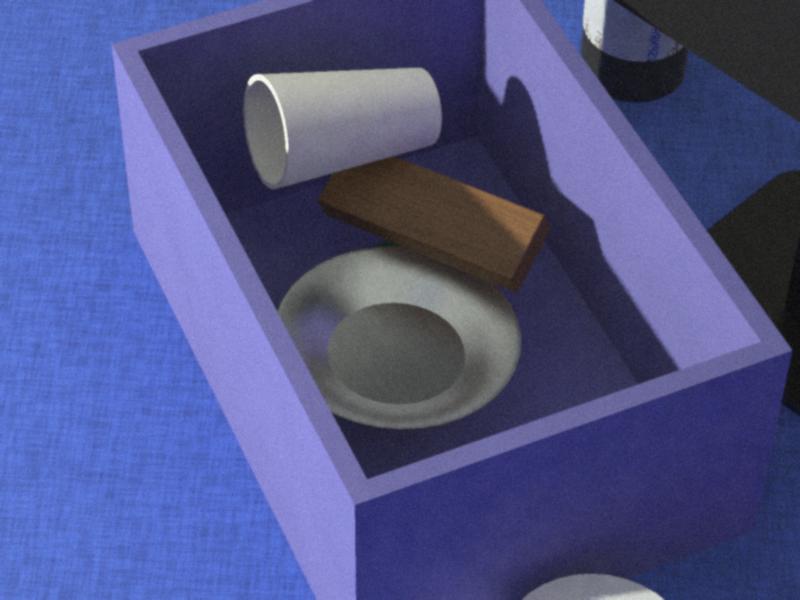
The picture puts the block near 438,218 at a depth of one hundred forty-five centimetres.
From where the picture was taken, the plate near 401,337 is about one hundred forty-four centimetres away.
Given pixel 403,576 and pixel 136,154, the farther one from the lens is pixel 136,154.
The cup near 336,120 lies at roughly one hundred forty-one centimetres from the camera.
Along the camera's viewing axis, pixel 259,430 is one hundred thirty-seven centimetres out.
